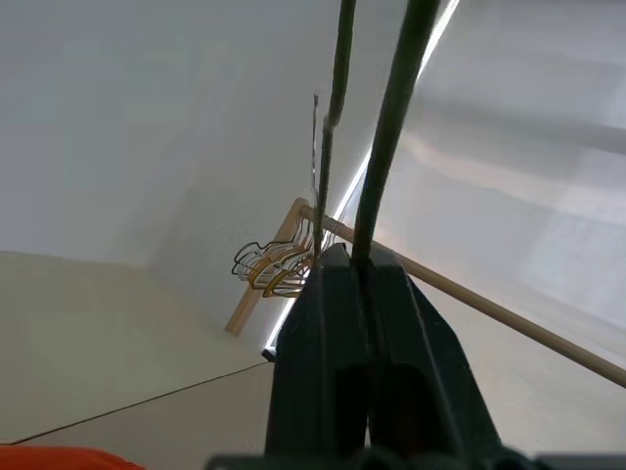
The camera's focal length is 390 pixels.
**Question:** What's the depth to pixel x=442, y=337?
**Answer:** ~6.5 centimetres

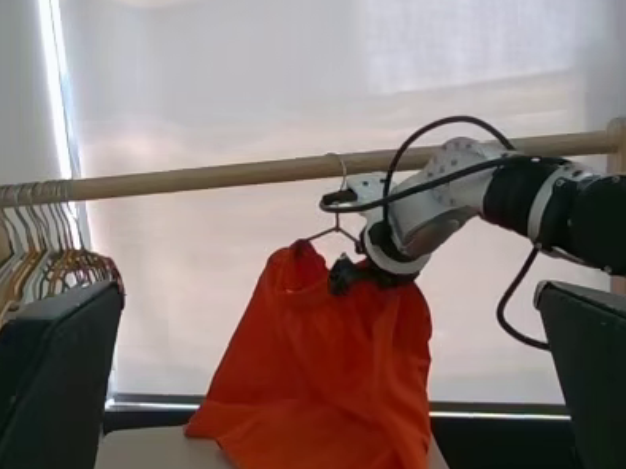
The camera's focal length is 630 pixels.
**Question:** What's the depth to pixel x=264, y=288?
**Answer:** ~75.9 centimetres

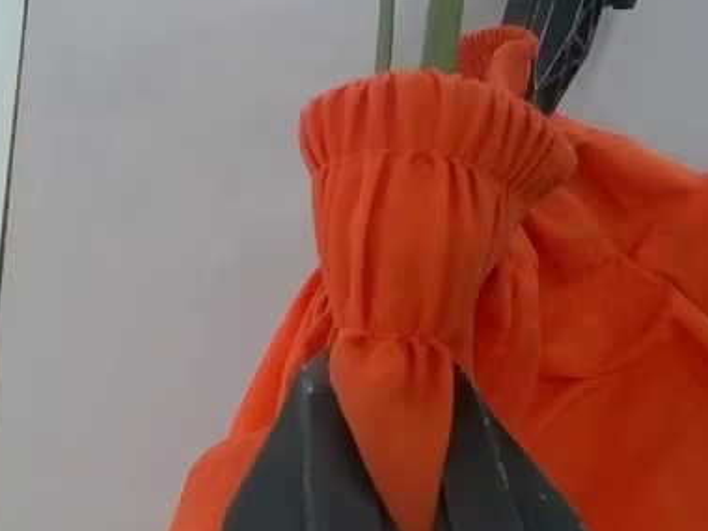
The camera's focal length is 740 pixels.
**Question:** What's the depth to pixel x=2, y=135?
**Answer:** ~37.7 centimetres

